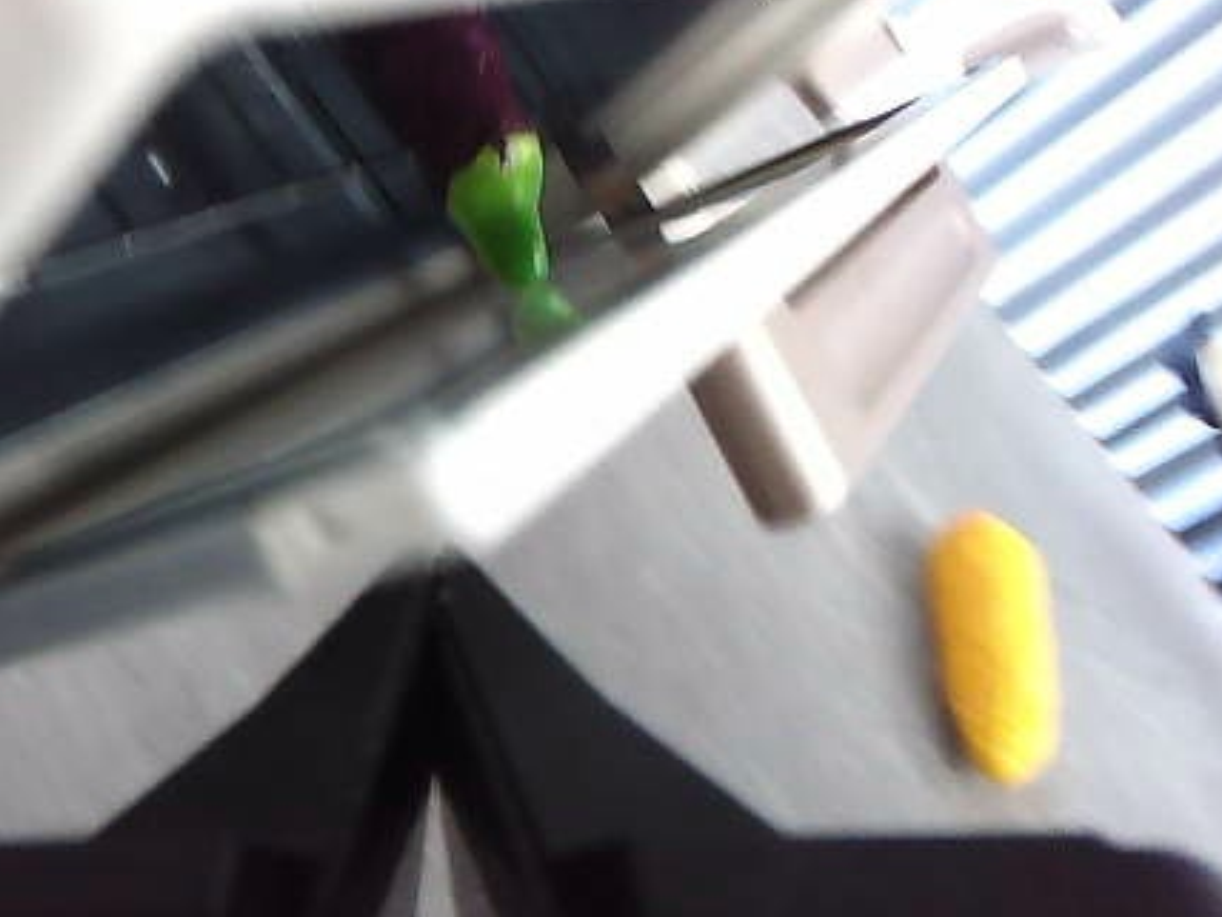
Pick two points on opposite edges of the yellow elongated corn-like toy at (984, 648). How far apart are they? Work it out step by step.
Physical size ≈ 4.5 cm
Opposite edges: (942, 654), (1055, 640)
Size in the image = √((1055 − 942)² + (654 − 640)²) = 114 px
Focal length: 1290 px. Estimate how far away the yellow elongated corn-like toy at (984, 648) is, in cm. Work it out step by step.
Distance = focal length × physical size ÷ size in the image = 1290 × 4.5 ÷ 114 = 50.9 cm
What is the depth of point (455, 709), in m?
0.10
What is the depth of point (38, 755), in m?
0.27
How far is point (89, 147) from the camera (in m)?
0.09
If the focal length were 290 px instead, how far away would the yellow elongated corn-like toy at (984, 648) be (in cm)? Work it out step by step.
Distance = focal length × physical size ÷ size in the image = 290 × 4.5 ÷ 114 = 11.4 cm
